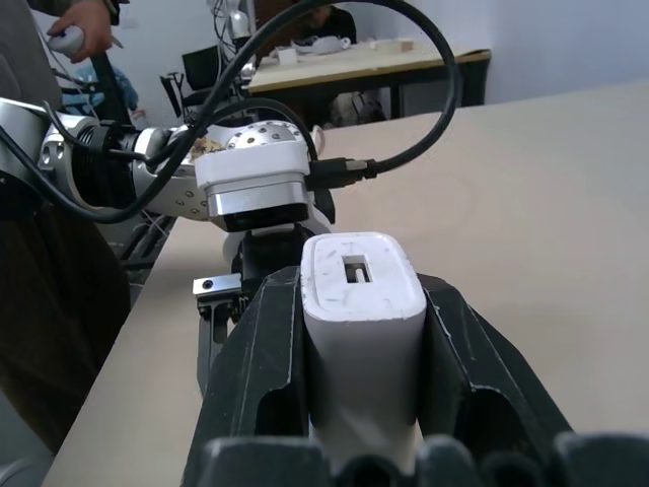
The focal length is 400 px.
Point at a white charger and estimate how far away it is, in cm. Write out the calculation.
Pixel: (363, 299)
Endpoints: (309, 352), (419, 352)
Apparent span = 419 - 309 = 110 px
Physical span ~ 1.9 cm
Depth = focal length * physical span / apparent span = 400 * 1.9 / 110 = 6.9 cm
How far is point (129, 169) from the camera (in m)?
0.271
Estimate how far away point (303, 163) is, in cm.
17.7
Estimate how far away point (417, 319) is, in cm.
6.8
